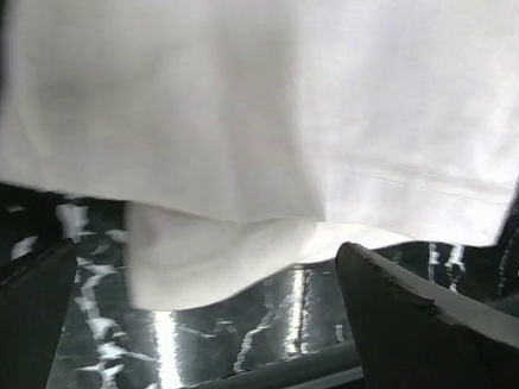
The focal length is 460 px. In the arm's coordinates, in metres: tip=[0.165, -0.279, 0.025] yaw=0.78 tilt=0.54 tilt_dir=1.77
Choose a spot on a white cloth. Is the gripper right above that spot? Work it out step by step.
White cloth: pixel (299, 80)
Where the gripper would land: (204, 254)
Error right in the picture ≈ 0.029 m
Error up in the picture ≈ 0.055 m
Picture right, in the arm's axes = (cos(yaw), sin(yaw)) = (cos(0.78), sin(0.78)) = (0.711, 0.703)
Picture up, in the arm's axes = (-sin(yaw), cos(yaw)) = (-0.703, 0.711)
Move = error right × picture right + error up × picture up = 0.029 × (0.711, 0.703) + 0.055 × (-0.703, 0.711) = (-0.018, 0.059) m
Target = tip + move = (0.165, -0.279) + (-0.018, 0.059) = (0.147, -0.220) m
Distance to move = √((-0.018)² + 0.059²) = 0.062 m
Lined up (within 0.02 m)? 0.062 ≥ 0.02, so no
